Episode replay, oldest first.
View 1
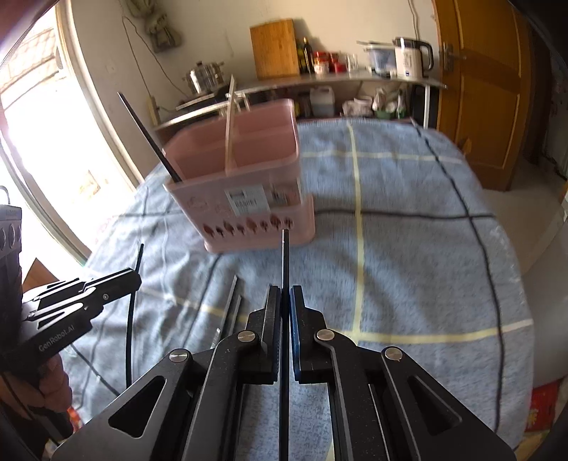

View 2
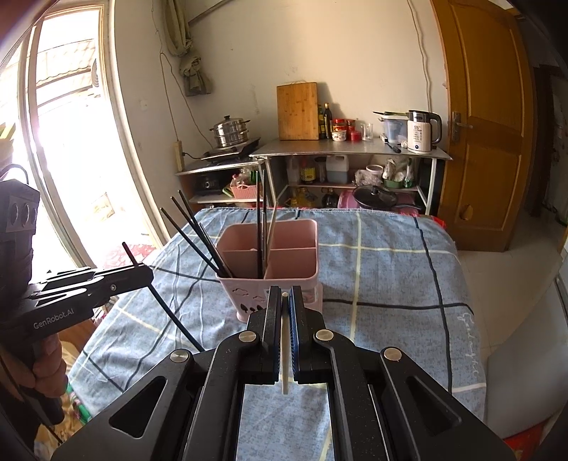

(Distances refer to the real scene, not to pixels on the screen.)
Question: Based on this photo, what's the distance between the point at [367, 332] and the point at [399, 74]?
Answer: Approximately 161.5 cm.

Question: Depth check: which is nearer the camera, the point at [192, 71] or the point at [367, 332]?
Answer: The point at [367, 332].

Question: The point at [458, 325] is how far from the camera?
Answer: Approximately 25.2 cm.

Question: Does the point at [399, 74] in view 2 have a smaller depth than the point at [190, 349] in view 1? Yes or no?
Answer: No.

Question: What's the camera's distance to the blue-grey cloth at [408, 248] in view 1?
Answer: Approximately 21.3 cm.

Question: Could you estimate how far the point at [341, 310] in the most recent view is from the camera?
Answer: Approximately 34.4 cm.

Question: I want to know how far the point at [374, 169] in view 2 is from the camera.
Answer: Approximately 146.6 cm.

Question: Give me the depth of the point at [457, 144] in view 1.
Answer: Approximately 96.0 cm.

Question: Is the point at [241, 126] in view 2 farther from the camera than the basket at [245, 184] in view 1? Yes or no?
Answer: Yes.

